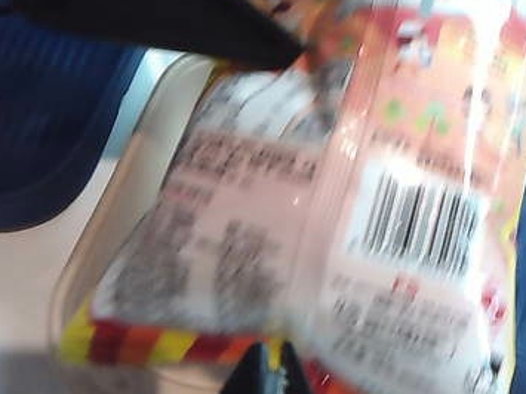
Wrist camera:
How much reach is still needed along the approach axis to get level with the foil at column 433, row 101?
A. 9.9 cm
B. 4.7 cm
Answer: A
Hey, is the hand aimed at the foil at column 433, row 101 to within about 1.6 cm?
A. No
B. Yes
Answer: A
